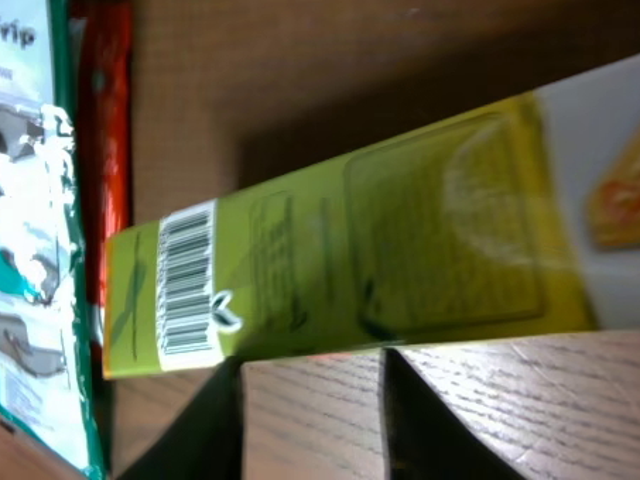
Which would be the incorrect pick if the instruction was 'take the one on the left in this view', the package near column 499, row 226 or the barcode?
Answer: The package.
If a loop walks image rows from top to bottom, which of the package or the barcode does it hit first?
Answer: The package.
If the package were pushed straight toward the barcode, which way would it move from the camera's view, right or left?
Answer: Left.
